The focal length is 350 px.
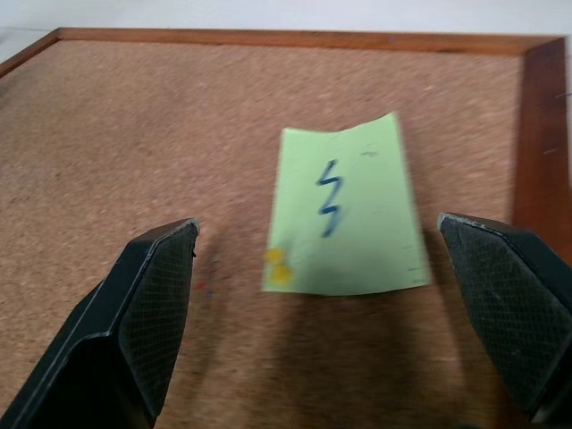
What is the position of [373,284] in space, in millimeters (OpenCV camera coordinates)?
(29, 22, 111)

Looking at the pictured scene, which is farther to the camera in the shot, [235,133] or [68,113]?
[68,113]

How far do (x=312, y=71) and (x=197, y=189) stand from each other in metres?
0.096

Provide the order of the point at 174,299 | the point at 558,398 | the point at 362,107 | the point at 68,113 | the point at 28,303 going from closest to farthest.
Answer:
the point at 558,398, the point at 174,299, the point at 28,303, the point at 362,107, the point at 68,113

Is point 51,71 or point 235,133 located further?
point 51,71

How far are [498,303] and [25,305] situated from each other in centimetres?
15.2

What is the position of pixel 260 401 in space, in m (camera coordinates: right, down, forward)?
(-0.006, 0.053, 0.099)

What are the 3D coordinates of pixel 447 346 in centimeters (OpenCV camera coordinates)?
(4.6, 3.7, 9.8)

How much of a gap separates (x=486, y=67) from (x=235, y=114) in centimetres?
12.5

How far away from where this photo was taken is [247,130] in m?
0.170

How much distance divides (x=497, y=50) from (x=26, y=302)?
23.5cm

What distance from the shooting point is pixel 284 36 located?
0.214 metres

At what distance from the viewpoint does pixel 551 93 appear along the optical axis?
0.146 meters

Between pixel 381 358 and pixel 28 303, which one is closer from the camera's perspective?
pixel 381 358

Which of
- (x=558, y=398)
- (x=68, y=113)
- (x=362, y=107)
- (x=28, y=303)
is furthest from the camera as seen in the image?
(x=68, y=113)

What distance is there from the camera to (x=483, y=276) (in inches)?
3.22

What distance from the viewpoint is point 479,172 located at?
0.132 meters

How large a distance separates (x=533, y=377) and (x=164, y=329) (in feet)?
0.240

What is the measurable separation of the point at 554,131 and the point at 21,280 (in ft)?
0.699

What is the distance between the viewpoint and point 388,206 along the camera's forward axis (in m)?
0.128

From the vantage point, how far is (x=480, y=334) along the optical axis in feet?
0.270

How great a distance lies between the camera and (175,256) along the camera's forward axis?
8.6cm

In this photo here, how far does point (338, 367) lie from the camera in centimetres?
9.9
